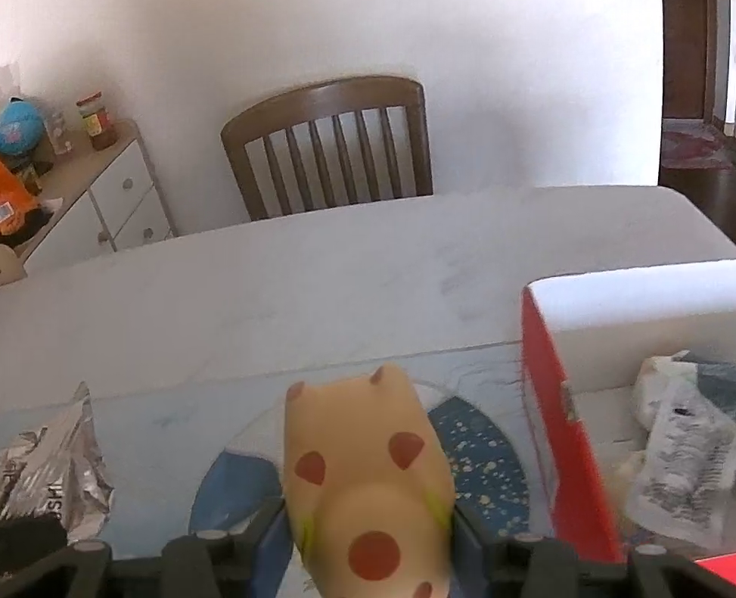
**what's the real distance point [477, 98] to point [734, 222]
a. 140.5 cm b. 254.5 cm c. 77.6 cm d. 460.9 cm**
a.

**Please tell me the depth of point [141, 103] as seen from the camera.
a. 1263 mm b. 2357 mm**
a.

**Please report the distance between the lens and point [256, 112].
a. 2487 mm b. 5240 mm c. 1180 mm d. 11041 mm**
c.

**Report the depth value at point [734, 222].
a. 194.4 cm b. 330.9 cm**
a.

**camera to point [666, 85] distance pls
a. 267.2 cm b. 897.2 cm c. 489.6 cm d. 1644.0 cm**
a.

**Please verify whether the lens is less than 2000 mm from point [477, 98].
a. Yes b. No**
a.

